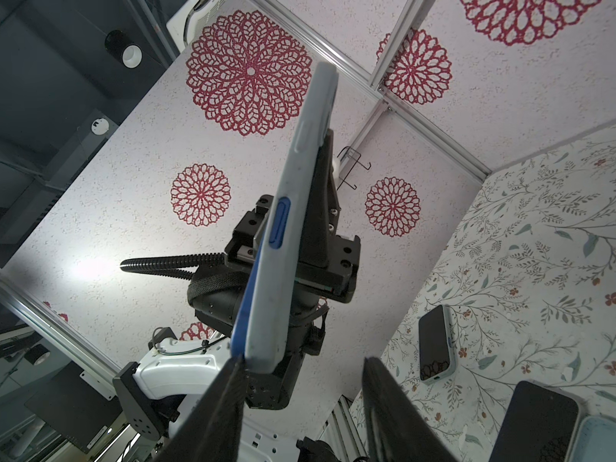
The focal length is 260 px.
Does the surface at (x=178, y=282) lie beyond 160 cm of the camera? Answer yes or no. no
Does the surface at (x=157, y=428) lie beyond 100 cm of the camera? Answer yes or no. no
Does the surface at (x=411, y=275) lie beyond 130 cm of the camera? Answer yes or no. no
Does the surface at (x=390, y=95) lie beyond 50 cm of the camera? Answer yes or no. yes
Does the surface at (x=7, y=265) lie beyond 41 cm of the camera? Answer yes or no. yes
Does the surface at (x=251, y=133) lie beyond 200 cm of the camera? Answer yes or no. no
